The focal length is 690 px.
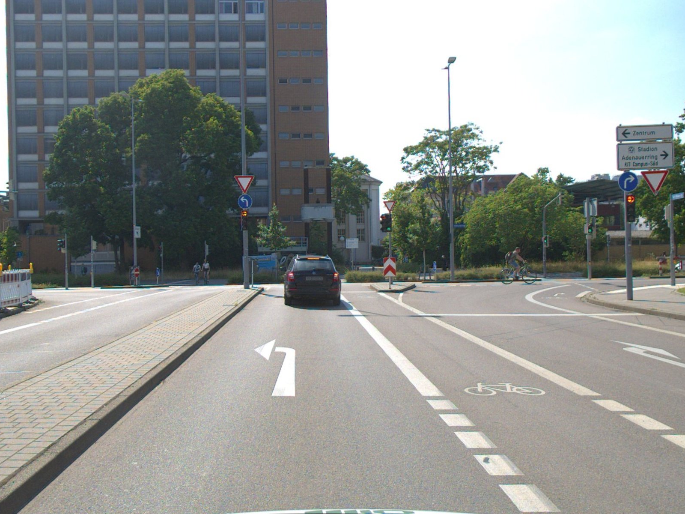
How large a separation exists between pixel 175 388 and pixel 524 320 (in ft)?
35.0

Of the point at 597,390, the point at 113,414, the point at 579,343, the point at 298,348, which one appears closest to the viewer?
the point at 113,414

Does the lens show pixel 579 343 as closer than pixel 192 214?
Yes

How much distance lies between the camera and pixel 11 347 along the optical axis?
11754 millimetres

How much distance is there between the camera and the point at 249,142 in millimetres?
70483

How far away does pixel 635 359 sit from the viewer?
10.3 metres

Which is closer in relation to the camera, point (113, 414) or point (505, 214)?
point (113, 414)

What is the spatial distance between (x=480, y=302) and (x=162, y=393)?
16526 mm

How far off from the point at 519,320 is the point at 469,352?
587 cm

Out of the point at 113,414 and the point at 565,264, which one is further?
the point at 565,264

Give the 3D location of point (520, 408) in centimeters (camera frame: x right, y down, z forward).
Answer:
(176, 143, 691)

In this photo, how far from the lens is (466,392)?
25.4 ft

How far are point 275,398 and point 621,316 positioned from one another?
503 inches

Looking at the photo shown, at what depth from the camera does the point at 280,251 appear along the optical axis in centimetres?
6737

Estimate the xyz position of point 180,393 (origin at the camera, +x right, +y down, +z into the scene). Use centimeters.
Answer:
(-176, 141, 747)

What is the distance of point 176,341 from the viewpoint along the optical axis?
11.0 metres

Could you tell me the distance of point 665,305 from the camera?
1904cm

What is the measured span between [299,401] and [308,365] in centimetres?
217

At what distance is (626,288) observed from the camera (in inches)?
1060

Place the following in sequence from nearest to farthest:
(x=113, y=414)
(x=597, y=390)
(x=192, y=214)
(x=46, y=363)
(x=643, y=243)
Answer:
(x=113, y=414) → (x=597, y=390) → (x=46, y=363) → (x=192, y=214) → (x=643, y=243)

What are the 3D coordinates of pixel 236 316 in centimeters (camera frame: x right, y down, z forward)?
(-257, 137, 1669)

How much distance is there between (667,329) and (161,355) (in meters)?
10.5

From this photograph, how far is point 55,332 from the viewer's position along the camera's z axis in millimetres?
13881
